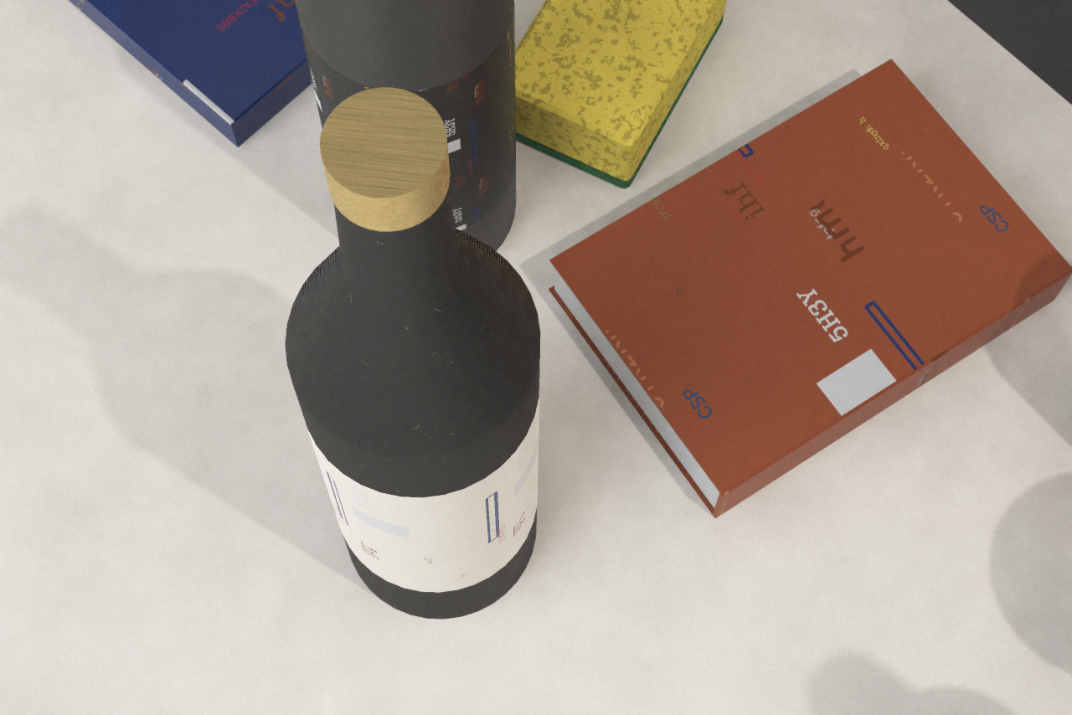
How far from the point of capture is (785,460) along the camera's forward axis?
0.67 metres

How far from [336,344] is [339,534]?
0.716 feet

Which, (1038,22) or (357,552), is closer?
(357,552)

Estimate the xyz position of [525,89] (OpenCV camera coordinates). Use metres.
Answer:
(-0.004, -0.112, 0.712)

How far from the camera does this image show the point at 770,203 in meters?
0.70

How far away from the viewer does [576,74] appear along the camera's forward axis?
0.71m

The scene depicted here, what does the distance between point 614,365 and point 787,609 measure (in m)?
0.12

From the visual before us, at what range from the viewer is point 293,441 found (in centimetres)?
69.3

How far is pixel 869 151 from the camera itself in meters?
0.71

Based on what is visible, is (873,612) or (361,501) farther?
(873,612)

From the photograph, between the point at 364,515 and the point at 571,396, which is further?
the point at 571,396

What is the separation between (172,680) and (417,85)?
0.817ft

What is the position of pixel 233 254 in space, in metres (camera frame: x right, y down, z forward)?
(-0.129, -0.044, 0.726)

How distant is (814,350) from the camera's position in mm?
678

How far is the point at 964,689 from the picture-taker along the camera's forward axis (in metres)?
0.66

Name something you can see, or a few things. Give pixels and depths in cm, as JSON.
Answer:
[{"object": "book", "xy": [805, 284], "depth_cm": 69.0}]

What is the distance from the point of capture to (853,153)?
0.71 metres

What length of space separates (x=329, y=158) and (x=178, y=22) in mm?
377
